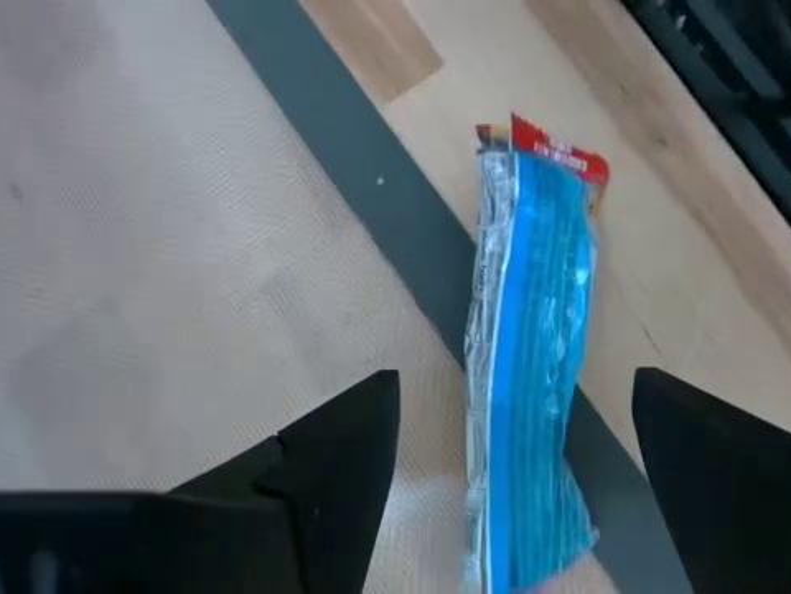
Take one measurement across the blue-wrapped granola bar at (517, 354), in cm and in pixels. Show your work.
Actual span ≈ 3.0 cm
Endpoints: (465, 353), (583, 357)
Span in the image = √((583 − 465)² + (357 − 353)²) = 118 px
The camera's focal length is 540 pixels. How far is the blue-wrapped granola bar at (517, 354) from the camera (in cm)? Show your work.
Distance = focal length × actual span ÷ span in the image = 540 × 3.0 ÷ 118 = 13.7 cm
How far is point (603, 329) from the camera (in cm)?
15.8
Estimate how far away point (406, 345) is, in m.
0.16
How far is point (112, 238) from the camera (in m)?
0.18
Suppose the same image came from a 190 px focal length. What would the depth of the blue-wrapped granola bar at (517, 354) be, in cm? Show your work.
Distance = focal length × actual span ÷ span in the image = 190 × 3.0 ÷ 118 = 4.8 cm
